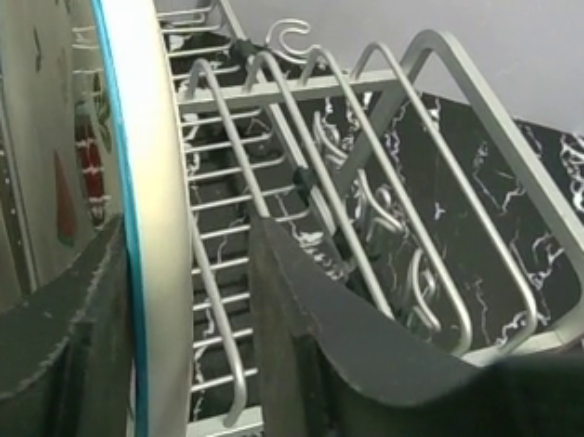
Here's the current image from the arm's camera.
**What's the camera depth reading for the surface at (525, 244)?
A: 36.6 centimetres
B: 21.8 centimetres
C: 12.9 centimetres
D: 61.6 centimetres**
D

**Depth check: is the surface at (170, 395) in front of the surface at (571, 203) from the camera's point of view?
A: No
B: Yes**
B

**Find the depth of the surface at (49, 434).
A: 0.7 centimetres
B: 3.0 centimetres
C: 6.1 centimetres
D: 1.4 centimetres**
C

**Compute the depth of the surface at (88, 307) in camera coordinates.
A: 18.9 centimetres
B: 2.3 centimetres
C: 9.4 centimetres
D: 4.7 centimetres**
C

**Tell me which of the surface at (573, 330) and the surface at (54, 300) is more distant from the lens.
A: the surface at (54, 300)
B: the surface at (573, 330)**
B

